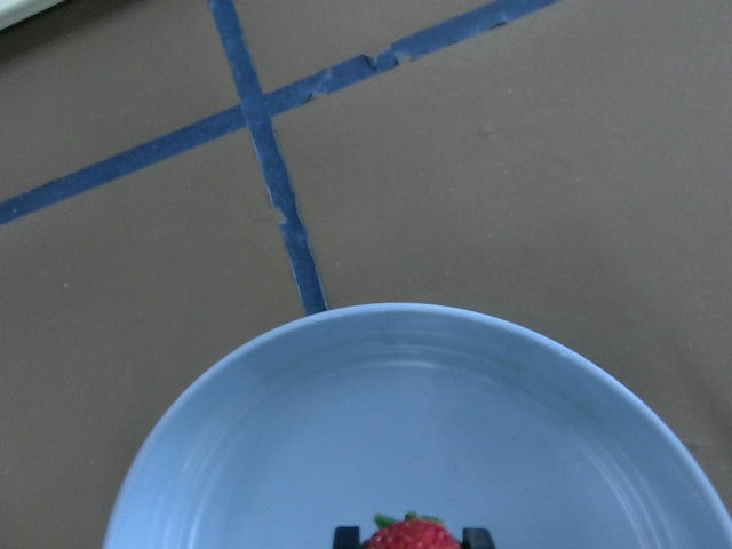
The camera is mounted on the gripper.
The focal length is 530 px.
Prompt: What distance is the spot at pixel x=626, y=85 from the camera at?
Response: 18.5cm.

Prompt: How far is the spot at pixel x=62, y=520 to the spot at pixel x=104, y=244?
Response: I get 11.2cm.

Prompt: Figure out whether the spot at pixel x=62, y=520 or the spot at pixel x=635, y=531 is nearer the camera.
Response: That's the spot at pixel x=635, y=531.

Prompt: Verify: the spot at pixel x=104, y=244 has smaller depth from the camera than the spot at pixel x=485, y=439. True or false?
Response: false

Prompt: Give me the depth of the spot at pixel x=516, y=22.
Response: About 19.3cm from the camera.

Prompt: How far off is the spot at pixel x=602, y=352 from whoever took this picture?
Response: The camera is 17.8cm from the spot at pixel x=602, y=352.

